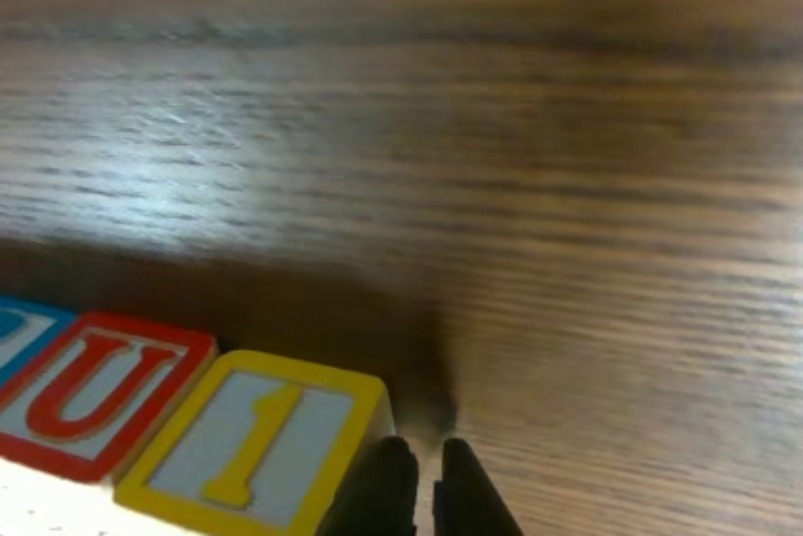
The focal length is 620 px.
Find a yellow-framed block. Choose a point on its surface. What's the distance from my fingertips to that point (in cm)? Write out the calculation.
Where the fingertips would meet: pixel (419, 469), depth ~ 9.5 cm
Yellow-framed block: pixel (199, 513), depth ~ 7.9 cm
Forward = object depth - fingertip depth = 7.9 - 9.5 = -1.6 cm
Right of the fingertips ~ -2.8 cm
Down from the fingertips ~ 0.0 cm
Distance = sqrt(forward**2 + right**2 + down**2) = sqrt((-1.6)**2 + (-2.8)**2 + 0.0**2) = 3.2 cm
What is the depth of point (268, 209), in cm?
8.5
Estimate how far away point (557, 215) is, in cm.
7.0
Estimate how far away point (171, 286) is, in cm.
10.3
